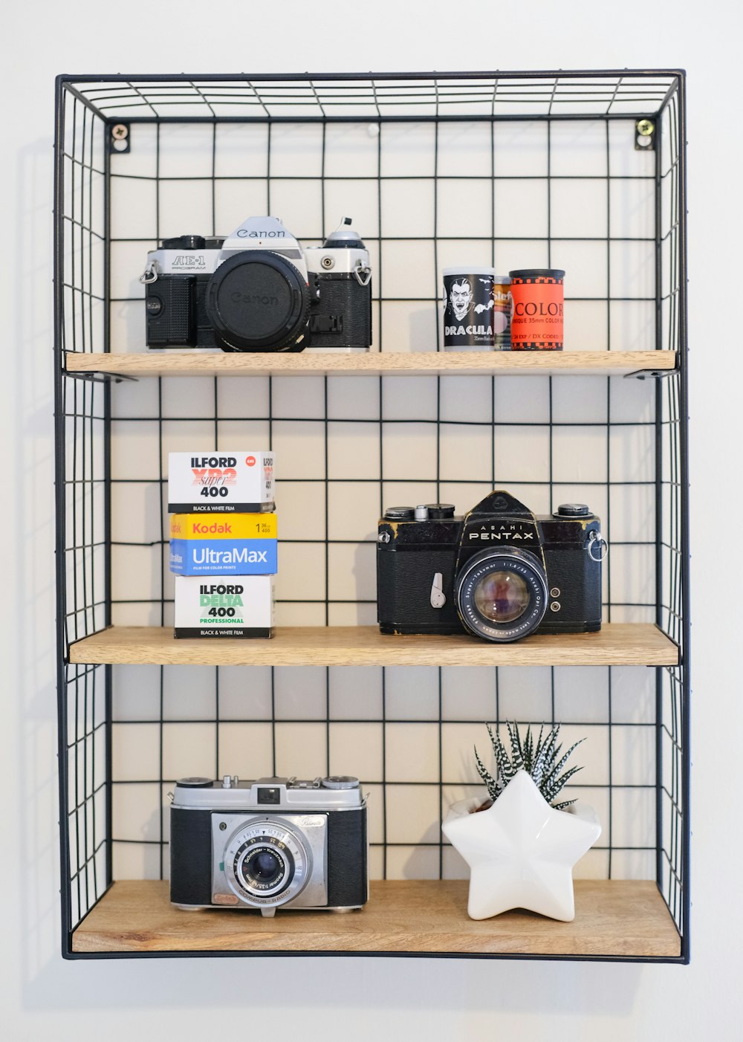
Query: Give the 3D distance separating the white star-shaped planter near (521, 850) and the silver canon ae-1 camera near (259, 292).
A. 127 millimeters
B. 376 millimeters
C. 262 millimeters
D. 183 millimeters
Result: B. 376 millimeters
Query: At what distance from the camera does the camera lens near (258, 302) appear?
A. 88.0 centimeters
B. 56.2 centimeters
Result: A. 88.0 centimeters
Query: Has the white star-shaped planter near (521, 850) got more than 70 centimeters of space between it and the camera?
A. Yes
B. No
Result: A. Yes
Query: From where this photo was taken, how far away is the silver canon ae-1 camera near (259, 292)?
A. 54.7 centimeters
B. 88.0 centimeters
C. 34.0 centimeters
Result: B. 88.0 centimeters
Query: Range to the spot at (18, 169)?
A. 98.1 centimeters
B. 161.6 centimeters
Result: A. 98.1 centimeters
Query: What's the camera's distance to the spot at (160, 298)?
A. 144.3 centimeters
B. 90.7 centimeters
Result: B. 90.7 centimeters
